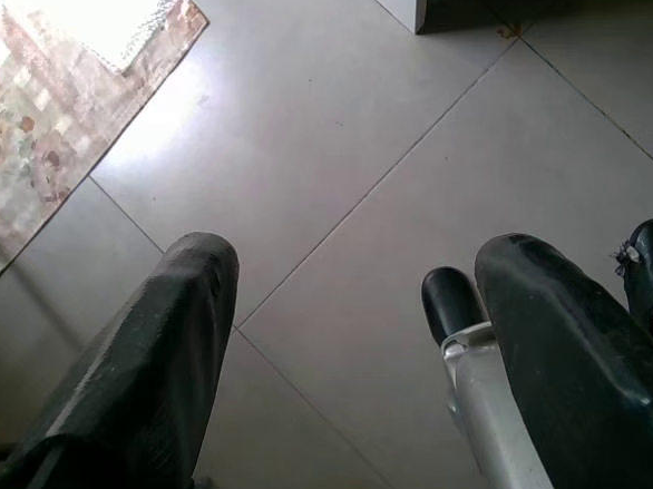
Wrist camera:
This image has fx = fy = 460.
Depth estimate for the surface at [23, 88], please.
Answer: Roughly 732 mm.
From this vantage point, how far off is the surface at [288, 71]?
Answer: That's 654 mm.
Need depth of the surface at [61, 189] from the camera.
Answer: It's 737 mm away.
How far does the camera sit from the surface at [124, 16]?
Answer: Around 690 mm.
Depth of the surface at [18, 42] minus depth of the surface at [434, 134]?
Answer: By about 99 mm.
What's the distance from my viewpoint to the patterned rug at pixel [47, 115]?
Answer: 728 mm or so.
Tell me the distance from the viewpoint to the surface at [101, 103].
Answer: Estimated at 709 mm.
